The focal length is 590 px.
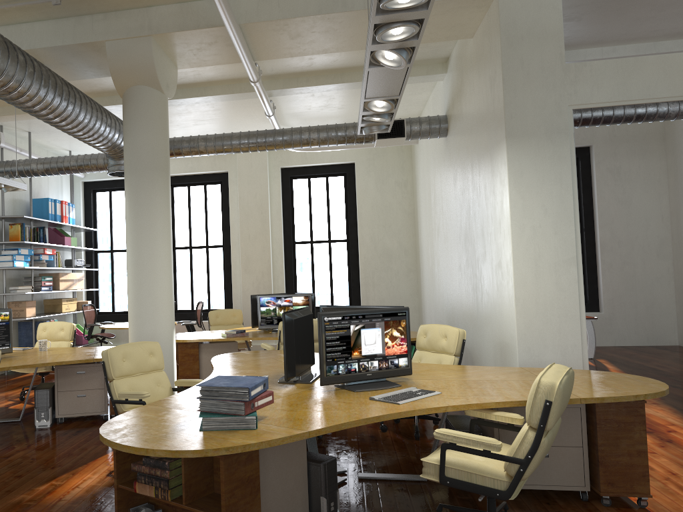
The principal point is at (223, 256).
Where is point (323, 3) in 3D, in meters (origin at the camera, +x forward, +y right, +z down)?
(5.86, 0.99, -2.50)

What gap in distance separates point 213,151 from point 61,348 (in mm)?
3652

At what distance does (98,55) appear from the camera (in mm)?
6706

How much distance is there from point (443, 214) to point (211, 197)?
11.7m

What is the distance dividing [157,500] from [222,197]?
10241mm

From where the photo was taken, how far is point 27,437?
19.8 ft

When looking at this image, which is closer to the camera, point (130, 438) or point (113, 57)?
point (130, 438)

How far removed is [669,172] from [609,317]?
2.97 metres

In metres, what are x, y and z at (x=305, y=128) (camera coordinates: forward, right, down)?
(8.70, 1.20, -1.88)

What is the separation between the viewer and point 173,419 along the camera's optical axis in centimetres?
344

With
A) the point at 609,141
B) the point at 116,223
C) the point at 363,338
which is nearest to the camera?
the point at 363,338

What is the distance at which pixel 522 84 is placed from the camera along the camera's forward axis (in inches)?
216

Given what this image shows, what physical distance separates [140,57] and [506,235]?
4113 mm

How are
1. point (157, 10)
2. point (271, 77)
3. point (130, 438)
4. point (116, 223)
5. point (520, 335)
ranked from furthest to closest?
point (116, 223), point (271, 77), point (157, 10), point (520, 335), point (130, 438)

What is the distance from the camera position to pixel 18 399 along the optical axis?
8.09 metres

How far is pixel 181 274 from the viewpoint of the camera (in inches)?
775

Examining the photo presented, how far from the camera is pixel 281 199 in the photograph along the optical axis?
1283 cm

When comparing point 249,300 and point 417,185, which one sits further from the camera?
point 249,300

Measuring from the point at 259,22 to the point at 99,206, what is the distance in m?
14.0

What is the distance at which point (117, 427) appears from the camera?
130 inches

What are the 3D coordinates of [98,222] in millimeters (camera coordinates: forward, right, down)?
(19217, -4060, -1094)

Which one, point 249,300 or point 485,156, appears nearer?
point 485,156

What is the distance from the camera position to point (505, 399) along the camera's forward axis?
3.69m
